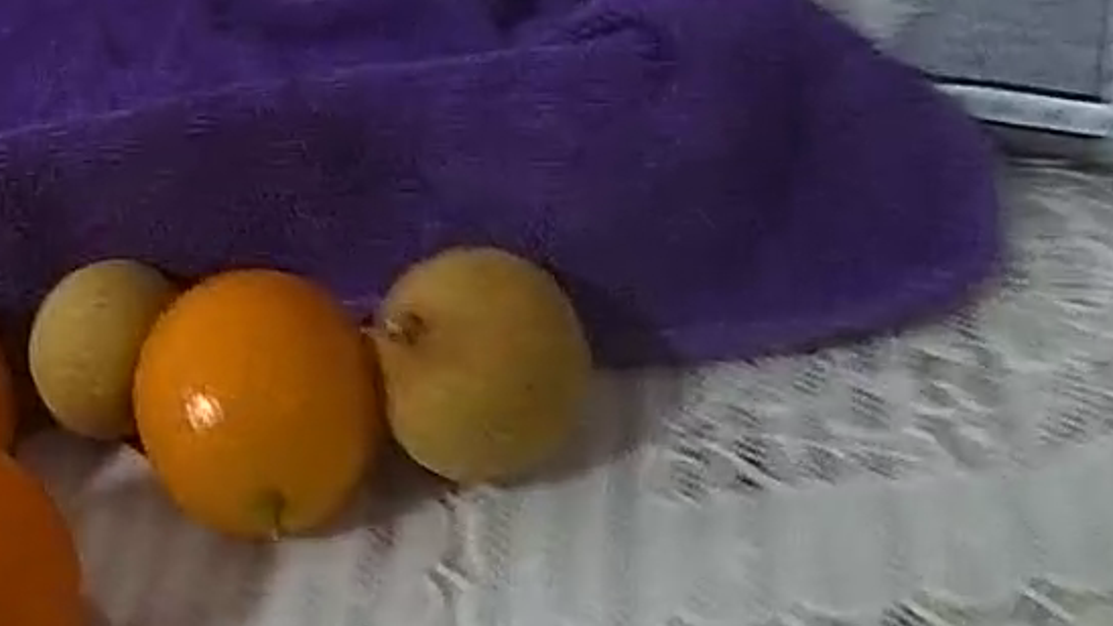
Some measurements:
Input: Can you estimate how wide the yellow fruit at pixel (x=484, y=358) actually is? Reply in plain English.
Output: About 2.4 cm across.
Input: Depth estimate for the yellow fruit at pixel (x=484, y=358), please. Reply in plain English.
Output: 14.3 cm, roughly.
